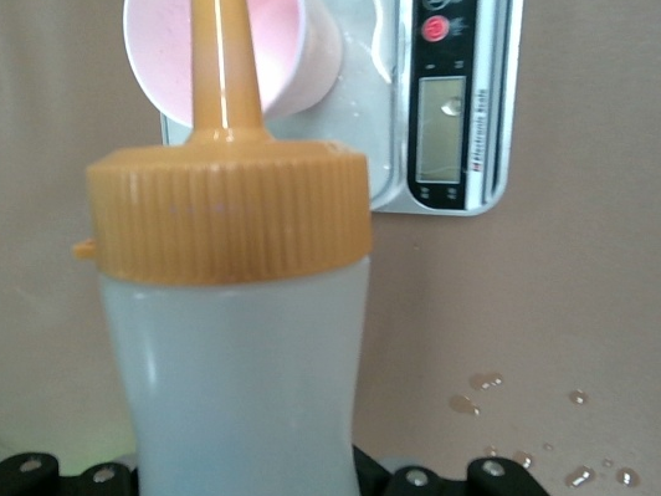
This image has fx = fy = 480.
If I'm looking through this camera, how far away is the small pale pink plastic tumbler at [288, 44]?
about 177 millimeters
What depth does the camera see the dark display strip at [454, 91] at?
about 251 millimeters
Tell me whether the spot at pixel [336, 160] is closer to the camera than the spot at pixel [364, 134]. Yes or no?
yes
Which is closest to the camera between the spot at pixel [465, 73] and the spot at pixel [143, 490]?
the spot at pixel [143, 490]
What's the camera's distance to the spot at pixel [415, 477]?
about 110 millimeters
